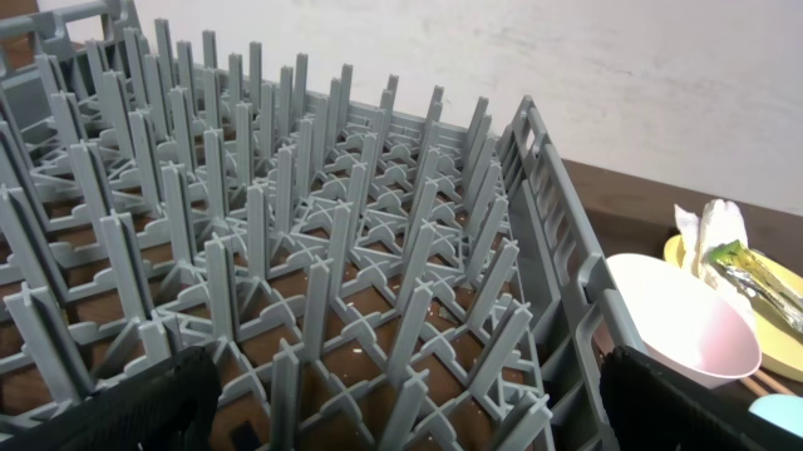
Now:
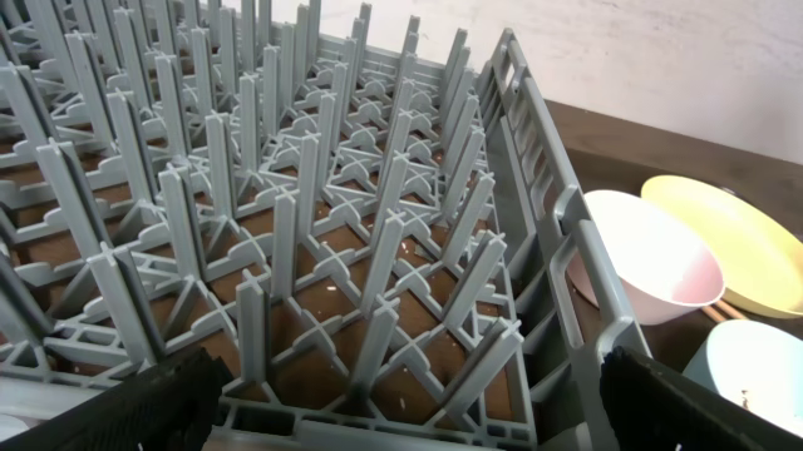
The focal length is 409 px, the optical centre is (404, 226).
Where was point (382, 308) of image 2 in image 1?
[411, 380]
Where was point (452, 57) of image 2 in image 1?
[474, 122]
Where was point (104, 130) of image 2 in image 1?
[152, 194]
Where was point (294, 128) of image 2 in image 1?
[324, 191]
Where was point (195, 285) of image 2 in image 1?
[227, 345]
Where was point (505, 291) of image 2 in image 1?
[530, 357]
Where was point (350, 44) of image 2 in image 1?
[379, 114]
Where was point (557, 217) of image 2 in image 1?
[582, 284]
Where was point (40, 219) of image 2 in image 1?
[90, 279]
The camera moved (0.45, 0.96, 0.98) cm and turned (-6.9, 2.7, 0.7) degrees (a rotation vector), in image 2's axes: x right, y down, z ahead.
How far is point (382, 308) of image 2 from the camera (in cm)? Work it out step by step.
Same point in image 1: (411, 380)
Lens distortion: small
With the camera's turn undone = (411, 380) rotated by (6.9, -2.7, -0.7) degrees = (393, 326)
Disparity in y = 326 - 308 = 18 px
Pixels from centre = 326 - 226 = 100 px
Depth = (focal length · move down - pixels from centre · move ahead) / disparity = (409 · 0.96 - 100 · 0.98) / 18 = (392.64 - 98) / 18 = 294.64 / 18 = 16.4 cm
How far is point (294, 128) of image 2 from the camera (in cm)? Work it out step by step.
Same point in image 1: (324, 191)
Lens distortion: small
With the camera's turn undone = (324, 191) rotated by (6.9, -2.7, -0.7) degrees = (301, 141)
Disparity in y = 141 - 128 = 13 px
Pixels from centre = 141 - 226 = -85 px
Depth = (focal length · move down - pixels from centre · move ahead) / disparity = (409 · 0.96 - (-85) · 0.98) / 13 = (392.64 - (-83.3)) / 13 = 475.94 / 13 = 36.6 cm
